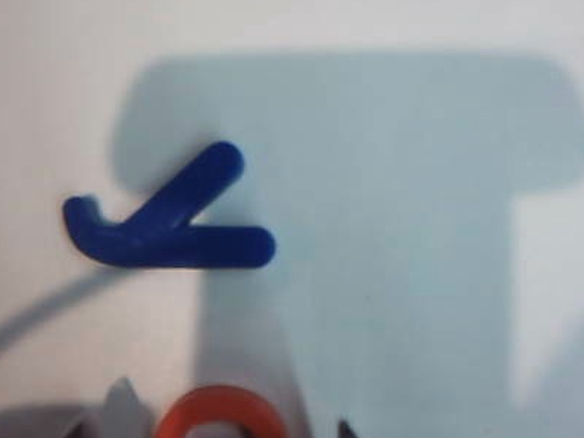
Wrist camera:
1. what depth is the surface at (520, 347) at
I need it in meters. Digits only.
0.117
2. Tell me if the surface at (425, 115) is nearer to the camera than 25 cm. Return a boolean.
true
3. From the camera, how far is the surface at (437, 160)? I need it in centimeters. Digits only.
11.7
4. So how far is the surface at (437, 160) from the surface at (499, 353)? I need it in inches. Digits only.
1.3
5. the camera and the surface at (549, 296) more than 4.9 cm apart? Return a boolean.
true
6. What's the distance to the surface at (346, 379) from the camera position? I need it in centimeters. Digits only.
11.7
